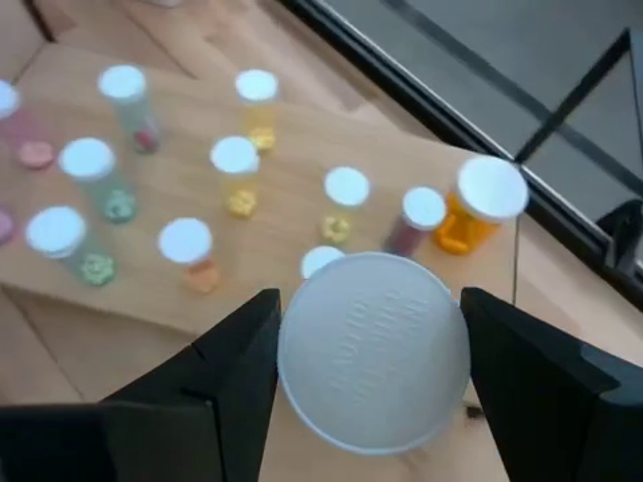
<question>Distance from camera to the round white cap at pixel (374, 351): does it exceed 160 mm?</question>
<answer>No</answer>
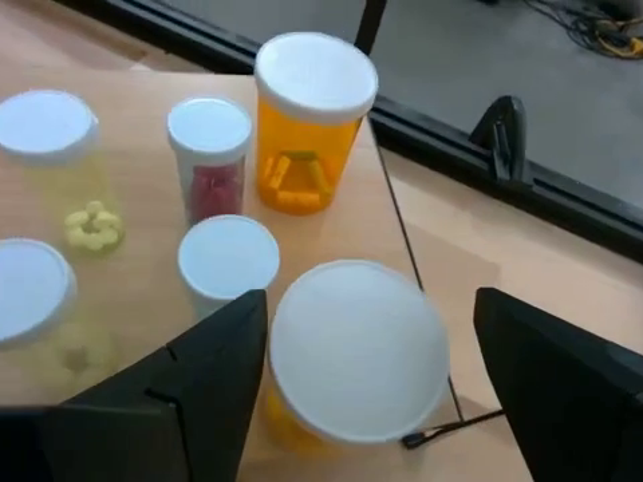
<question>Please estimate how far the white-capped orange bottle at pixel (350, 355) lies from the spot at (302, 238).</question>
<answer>99 mm</answer>
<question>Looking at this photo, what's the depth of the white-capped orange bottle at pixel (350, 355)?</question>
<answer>101 mm</answer>
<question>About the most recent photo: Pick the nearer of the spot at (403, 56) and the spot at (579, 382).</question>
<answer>The spot at (579, 382)</answer>
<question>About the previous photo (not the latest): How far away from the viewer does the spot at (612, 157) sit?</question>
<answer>1559 mm</answer>
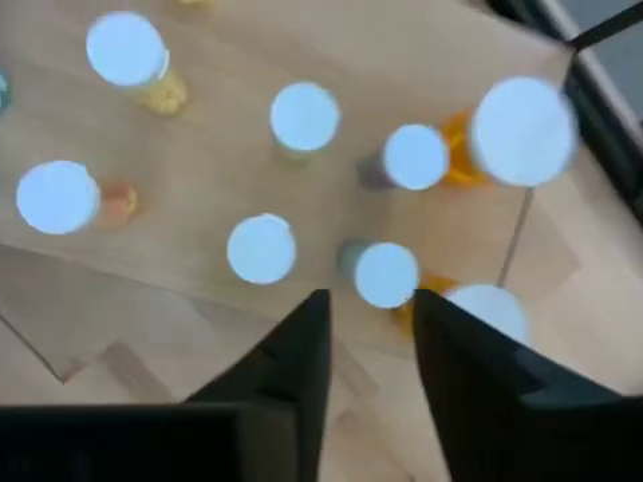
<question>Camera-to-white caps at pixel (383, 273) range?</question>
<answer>173 mm</answer>
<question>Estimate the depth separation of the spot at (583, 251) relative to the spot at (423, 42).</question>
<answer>65 mm</answer>
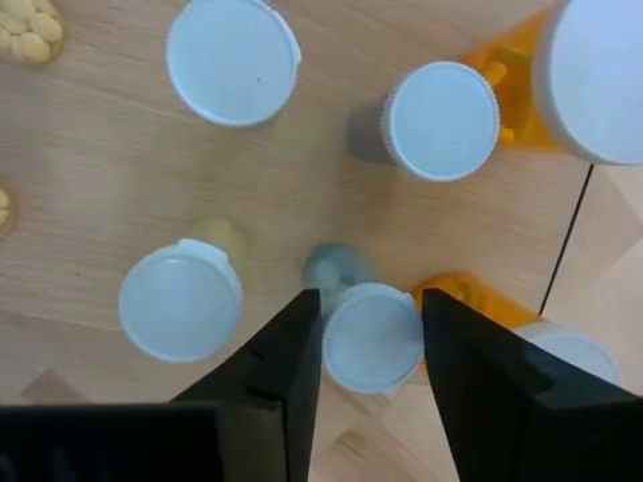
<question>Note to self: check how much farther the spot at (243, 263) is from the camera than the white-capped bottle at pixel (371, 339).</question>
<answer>55 mm</answer>
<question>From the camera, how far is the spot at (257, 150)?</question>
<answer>152 mm</answer>
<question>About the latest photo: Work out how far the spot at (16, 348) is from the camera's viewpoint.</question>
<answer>203 mm</answer>
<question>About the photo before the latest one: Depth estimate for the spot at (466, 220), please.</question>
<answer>240 mm</answer>
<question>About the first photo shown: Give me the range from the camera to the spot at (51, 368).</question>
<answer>298 mm</answer>
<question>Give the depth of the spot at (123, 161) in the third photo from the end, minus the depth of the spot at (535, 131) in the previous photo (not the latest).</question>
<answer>29 mm</answer>
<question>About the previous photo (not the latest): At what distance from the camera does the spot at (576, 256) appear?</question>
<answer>297 mm</answer>
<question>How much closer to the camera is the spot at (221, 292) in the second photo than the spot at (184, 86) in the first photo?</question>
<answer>243 mm</answer>
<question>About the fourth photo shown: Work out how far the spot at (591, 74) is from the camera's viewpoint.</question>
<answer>92 mm</answer>
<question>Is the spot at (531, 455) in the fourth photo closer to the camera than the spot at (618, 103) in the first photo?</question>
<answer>Yes</answer>
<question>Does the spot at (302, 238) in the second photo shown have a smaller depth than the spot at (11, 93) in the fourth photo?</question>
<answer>No</answer>
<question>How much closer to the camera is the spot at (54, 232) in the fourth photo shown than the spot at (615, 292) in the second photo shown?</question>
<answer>113 mm</answer>
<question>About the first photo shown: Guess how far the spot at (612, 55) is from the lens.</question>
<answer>244 mm</answer>
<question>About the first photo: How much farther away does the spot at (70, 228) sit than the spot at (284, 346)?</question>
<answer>133 mm</answer>
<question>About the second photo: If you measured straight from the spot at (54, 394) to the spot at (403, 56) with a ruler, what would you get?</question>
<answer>2003 mm</answer>
